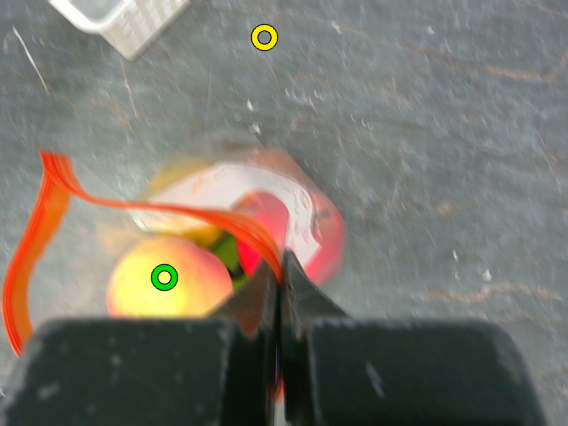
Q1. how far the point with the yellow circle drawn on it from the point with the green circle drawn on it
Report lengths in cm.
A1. 27.7 cm

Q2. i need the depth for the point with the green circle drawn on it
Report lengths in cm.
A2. 21.3 cm

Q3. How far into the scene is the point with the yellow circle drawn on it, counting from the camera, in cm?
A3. 36.5 cm

